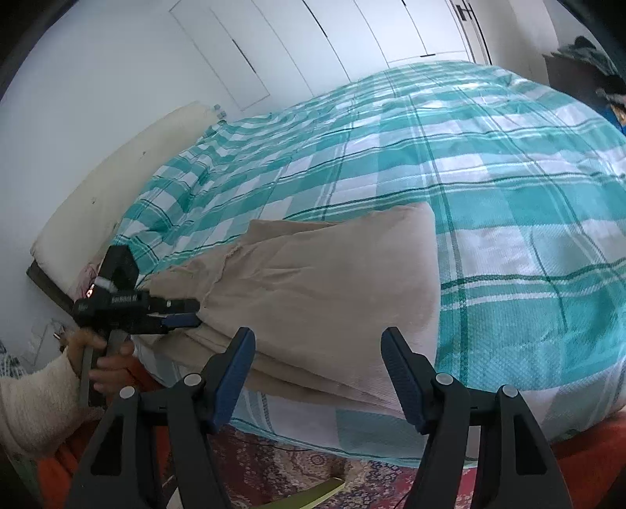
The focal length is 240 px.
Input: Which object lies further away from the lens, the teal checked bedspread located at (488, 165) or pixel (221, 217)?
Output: pixel (221, 217)
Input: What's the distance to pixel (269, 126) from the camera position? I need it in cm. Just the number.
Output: 118.9
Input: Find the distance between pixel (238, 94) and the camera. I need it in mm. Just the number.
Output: 1907
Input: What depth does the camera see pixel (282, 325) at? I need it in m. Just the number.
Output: 0.206
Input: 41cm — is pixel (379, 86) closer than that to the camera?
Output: no
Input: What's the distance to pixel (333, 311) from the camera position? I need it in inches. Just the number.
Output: 7.6
